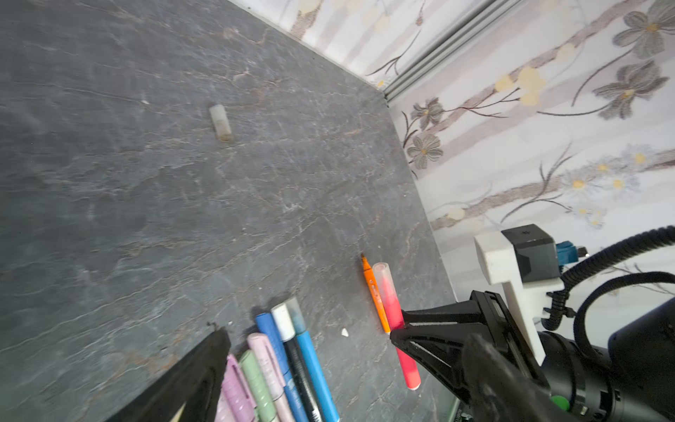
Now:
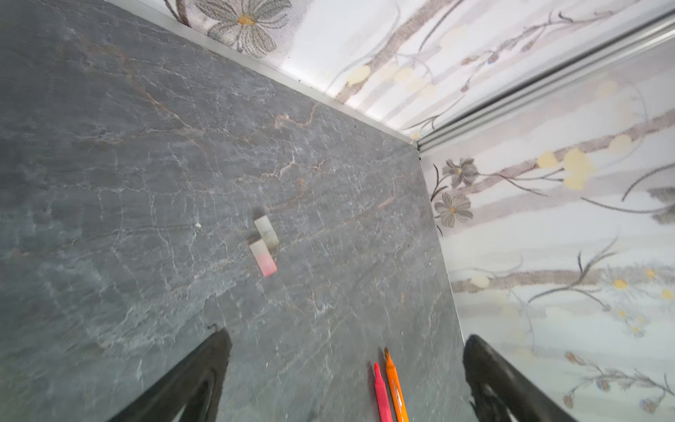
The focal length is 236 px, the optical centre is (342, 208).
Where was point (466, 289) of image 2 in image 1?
[444, 225]
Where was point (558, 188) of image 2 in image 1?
[516, 108]
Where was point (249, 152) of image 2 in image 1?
[196, 52]
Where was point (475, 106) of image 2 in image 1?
[433, 44]
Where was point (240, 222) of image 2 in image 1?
[192, 111]
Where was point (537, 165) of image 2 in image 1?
[495, 90]
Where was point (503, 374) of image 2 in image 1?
on the gripper
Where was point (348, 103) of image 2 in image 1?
[305, 40]
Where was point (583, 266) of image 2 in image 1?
[545, 176]
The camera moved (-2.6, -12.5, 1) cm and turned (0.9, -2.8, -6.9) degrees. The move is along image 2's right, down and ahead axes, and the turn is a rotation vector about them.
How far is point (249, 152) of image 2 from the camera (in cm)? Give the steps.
In image 1: (196, 52)
Lens distortion: small, but non-square pixels can throw off triangulation
Depth by eye ~ 28.0 cm
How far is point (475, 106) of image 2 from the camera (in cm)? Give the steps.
In image 1: (433, 44)
Lens distortion: small, but non-square pixels can throw off triangulation
Depth by eye ~ 64.3 cm
